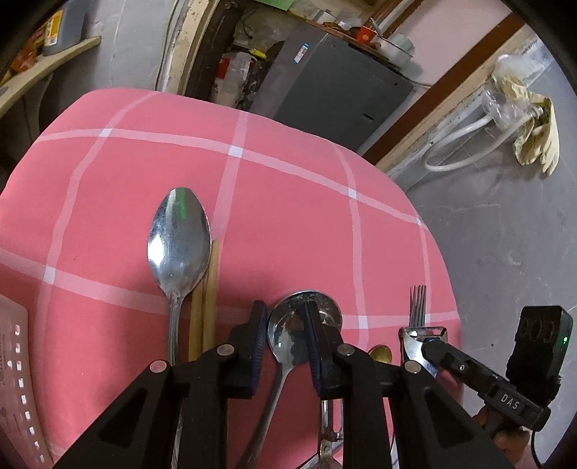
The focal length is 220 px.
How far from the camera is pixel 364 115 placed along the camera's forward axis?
0.830 m

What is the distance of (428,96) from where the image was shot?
47.0 centimetres

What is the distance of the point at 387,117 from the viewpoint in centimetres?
83.3

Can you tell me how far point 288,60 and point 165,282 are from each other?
3.533ft

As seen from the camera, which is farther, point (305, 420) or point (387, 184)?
point (387, 184)

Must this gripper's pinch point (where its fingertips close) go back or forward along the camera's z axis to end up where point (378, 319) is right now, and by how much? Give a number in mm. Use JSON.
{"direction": "forward", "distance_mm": 19}

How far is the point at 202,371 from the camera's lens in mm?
64

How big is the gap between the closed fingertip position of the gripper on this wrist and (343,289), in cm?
4.3

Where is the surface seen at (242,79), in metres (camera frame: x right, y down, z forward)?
(-0.254, -1.029, 1.019)

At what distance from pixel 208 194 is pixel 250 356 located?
0.092 m

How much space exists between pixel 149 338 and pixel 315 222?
0.124 m

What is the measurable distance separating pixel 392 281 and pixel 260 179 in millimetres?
131

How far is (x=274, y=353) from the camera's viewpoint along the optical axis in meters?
0.112

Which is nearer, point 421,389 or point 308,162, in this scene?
point 421,389

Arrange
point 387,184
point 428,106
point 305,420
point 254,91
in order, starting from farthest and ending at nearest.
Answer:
point 254,91
point 428,106
point 387,184
point 305,420

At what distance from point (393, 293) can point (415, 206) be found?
66.5 cm

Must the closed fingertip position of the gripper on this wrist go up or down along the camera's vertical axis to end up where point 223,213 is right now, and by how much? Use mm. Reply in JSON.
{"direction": "up", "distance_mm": 57}

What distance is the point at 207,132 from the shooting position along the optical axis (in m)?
0.136

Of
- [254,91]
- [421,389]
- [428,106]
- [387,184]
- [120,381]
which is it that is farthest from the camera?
[254,91]

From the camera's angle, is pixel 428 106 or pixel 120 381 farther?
pixel 428 106

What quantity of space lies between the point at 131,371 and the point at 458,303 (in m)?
0.715

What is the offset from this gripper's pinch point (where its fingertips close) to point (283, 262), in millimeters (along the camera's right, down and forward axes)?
(0, -29, 2)

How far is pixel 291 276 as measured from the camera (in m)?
0.132

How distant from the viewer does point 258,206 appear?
13.5 centimetres

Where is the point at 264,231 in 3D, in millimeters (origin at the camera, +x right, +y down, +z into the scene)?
(-13, -12, 132)

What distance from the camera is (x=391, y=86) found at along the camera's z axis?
0.679 meters

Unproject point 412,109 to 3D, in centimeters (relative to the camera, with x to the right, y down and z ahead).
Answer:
(42.4, -47.5, 53.7)
